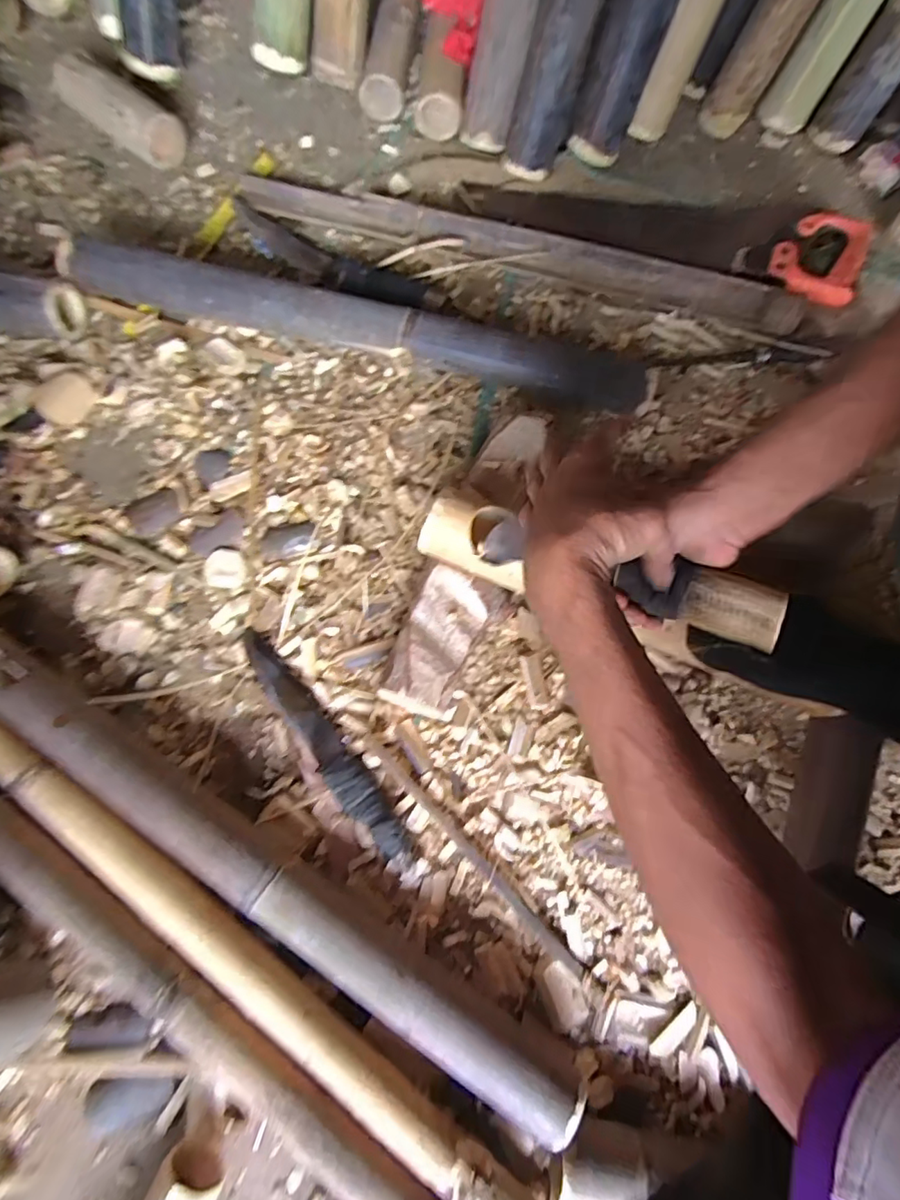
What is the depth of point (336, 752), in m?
0.508
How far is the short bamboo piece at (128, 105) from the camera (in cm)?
66.4
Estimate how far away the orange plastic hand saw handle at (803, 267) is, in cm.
67.0
